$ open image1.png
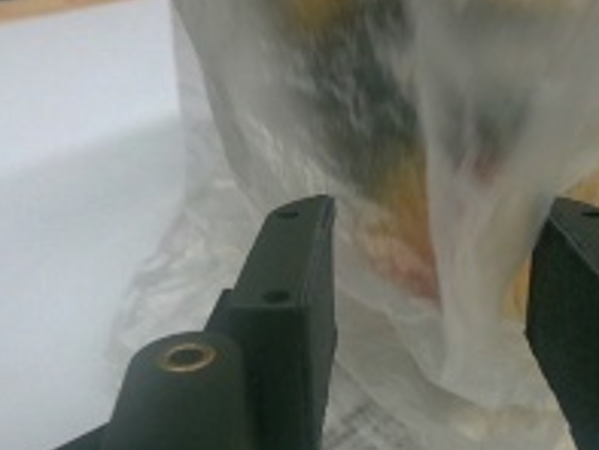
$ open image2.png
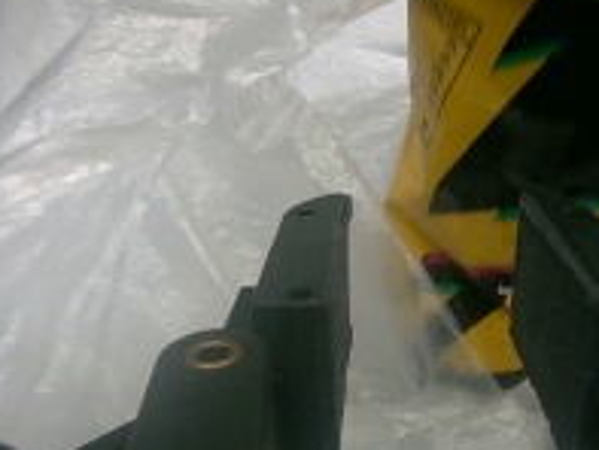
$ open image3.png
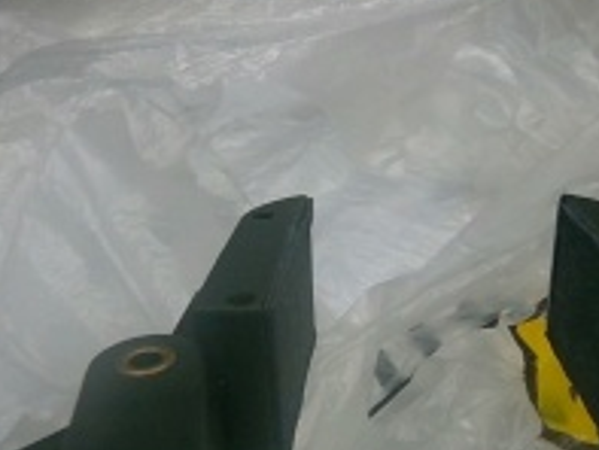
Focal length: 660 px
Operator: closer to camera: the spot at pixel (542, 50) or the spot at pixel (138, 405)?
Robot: spot at pixel (138, 405)
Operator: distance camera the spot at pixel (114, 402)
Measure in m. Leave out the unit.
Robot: 0.069
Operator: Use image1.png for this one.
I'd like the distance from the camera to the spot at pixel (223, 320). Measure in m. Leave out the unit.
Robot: 0.082
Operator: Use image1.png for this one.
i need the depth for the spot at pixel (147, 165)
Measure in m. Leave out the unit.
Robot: 0.338
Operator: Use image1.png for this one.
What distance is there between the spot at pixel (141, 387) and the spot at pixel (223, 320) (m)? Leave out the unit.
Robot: 0.015
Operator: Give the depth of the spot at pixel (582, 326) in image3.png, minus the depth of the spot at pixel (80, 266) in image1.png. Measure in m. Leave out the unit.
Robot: -0.198
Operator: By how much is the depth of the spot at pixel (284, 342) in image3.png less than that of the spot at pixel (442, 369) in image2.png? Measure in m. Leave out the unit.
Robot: 0.101
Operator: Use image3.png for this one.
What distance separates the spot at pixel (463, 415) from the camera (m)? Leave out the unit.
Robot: 0.193
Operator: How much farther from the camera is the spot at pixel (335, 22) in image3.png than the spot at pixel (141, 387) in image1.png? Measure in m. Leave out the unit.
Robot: 0.155
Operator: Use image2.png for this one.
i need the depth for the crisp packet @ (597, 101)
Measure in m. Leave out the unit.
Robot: 0.119
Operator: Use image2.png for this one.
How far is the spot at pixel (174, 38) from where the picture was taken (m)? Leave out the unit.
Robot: 0.303
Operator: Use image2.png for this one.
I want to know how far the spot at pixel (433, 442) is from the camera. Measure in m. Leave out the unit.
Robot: 0.178
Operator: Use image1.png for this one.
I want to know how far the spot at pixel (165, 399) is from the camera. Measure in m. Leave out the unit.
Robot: 0.068
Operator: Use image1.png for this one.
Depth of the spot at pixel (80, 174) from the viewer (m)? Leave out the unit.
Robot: 0.330
